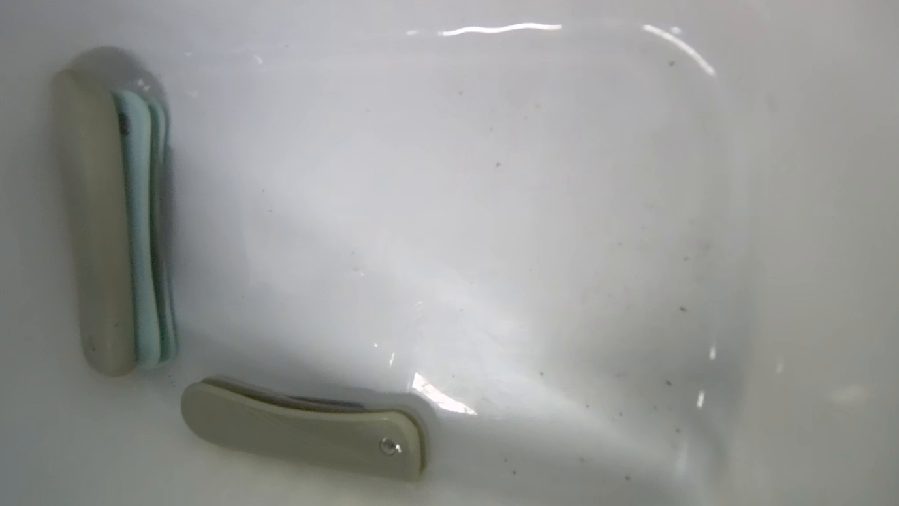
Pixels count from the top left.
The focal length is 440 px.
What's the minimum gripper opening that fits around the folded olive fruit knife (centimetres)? 2.4cm.
